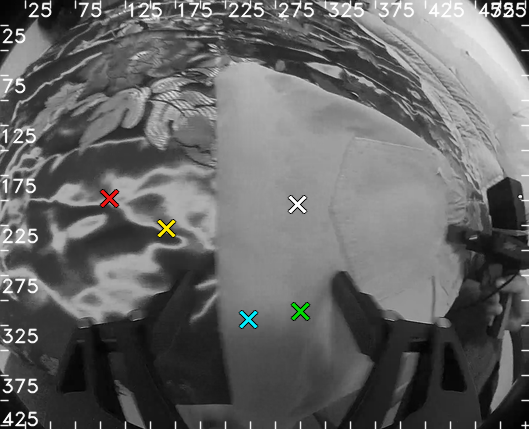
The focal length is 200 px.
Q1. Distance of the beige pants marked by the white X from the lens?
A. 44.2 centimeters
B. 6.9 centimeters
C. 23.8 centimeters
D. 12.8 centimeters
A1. D

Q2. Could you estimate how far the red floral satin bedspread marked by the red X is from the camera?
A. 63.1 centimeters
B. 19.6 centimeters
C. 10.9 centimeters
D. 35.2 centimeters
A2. C

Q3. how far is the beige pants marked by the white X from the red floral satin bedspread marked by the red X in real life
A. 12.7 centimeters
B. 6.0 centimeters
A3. A

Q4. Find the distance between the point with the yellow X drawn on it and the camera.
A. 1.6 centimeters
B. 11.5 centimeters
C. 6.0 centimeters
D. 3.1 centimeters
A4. B

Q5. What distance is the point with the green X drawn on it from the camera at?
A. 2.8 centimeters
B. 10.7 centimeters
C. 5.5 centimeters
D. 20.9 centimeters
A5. B

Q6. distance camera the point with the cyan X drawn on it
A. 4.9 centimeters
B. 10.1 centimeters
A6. B

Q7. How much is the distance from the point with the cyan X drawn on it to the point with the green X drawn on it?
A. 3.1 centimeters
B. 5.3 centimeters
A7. A

